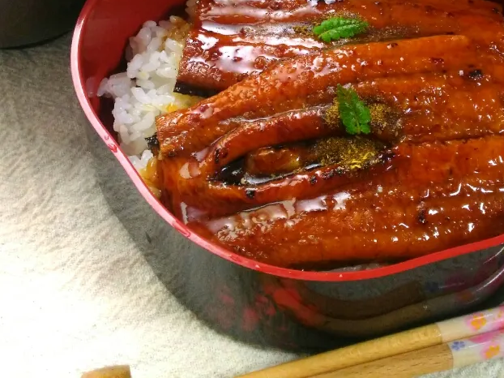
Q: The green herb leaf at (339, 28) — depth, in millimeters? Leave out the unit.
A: 286
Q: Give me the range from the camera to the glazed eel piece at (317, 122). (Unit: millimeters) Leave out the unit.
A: 262
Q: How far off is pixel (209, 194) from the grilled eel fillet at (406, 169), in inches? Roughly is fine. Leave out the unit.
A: 2
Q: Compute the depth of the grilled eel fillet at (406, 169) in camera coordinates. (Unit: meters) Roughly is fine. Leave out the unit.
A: 0.26
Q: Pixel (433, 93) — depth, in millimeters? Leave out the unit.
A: 269
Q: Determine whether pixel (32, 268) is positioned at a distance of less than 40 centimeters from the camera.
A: yes
